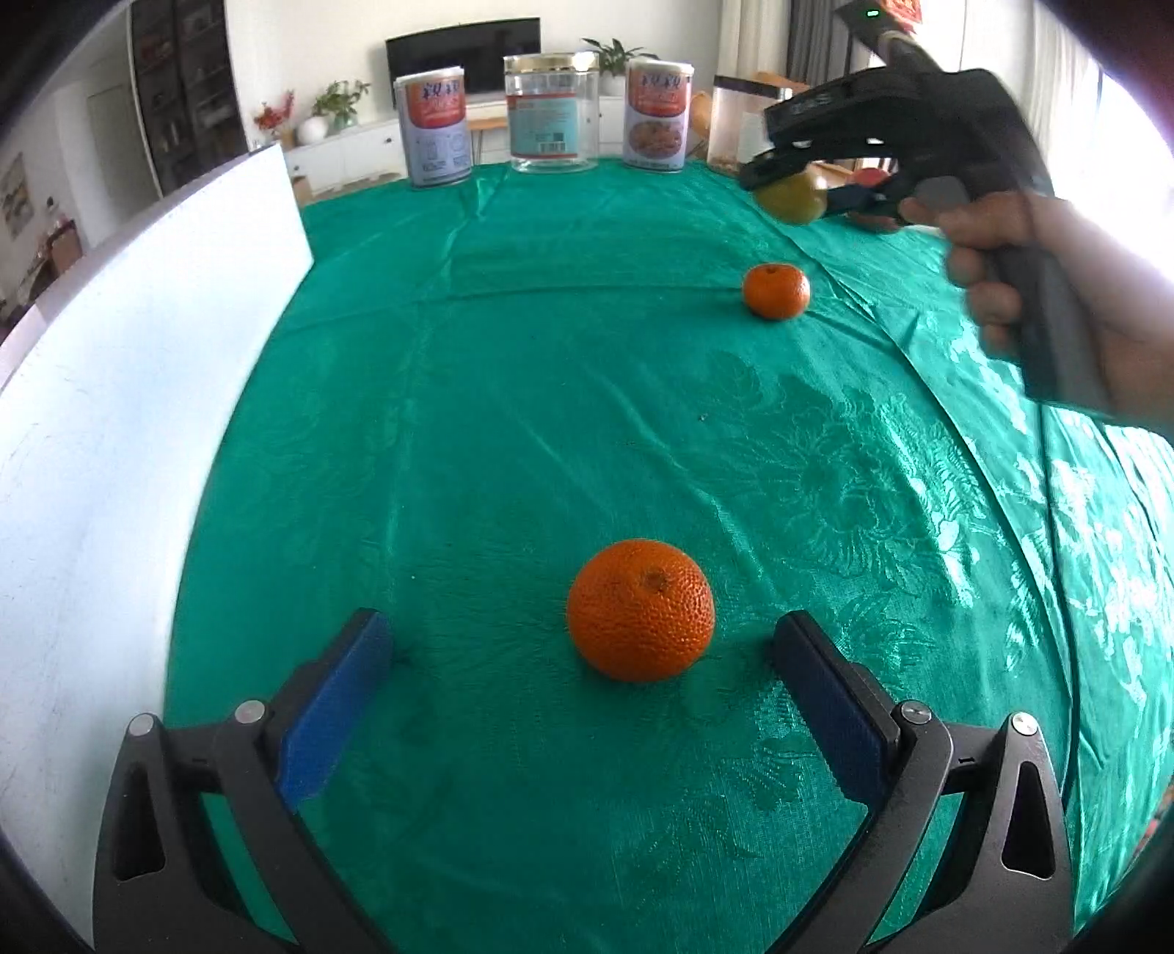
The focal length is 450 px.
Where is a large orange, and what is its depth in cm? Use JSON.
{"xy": [642, 617], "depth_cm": 9.0}
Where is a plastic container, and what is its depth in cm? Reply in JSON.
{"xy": [540, 124], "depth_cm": 31.7}
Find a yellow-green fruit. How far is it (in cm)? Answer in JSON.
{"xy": [797, 200], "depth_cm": 20.4}
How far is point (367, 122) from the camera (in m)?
1.763
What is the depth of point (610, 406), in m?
0.162
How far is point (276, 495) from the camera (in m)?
0.138
